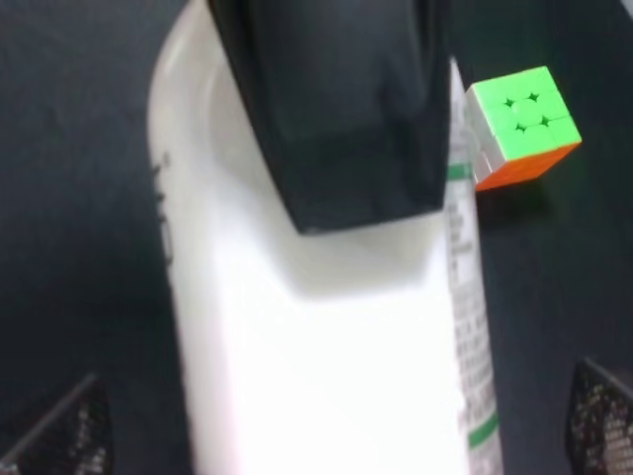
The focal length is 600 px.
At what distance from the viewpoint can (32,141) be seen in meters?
0.371

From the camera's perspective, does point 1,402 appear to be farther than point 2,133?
No

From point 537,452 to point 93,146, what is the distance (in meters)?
0.329

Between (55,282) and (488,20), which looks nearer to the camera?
(55,282)

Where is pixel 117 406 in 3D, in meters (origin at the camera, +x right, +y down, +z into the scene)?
(-0.111, 0.092, 0.335)

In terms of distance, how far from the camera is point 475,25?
17.76 inches

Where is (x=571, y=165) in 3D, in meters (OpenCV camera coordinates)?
(0.178, -0.051, 0.429)

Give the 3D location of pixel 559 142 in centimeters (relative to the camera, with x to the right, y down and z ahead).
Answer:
(14.5, -5.8, 36.7)

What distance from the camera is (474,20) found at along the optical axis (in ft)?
1.484

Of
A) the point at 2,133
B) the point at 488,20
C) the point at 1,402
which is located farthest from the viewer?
the point at 488,20

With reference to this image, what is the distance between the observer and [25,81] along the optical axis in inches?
15.04

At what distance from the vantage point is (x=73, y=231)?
0.359m

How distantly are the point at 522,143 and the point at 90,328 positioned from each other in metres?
0.274

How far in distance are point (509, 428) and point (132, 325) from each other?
23.3cm

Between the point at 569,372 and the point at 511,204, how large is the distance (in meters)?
0.115

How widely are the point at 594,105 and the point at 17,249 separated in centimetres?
40.3

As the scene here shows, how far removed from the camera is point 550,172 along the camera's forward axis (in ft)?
1.392

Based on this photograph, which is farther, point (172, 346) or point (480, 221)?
point (480, 221)

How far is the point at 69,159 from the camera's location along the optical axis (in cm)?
37.1

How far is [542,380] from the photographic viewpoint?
0.380 meters

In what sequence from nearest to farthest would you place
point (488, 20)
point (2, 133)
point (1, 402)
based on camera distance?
1. point (1, 402)
2. point (2, 133)
3. point (488, 20)

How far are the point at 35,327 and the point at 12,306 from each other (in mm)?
18

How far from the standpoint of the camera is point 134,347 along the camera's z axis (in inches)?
13.58
